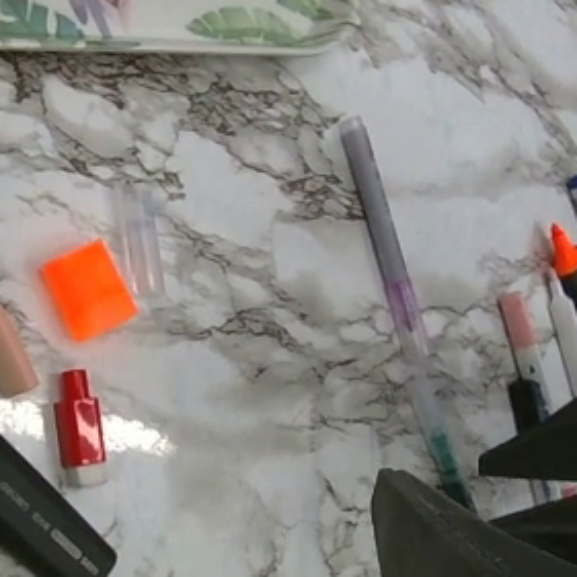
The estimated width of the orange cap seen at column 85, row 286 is 2.6 cm.
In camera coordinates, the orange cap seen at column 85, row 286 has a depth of 28.4 cm.
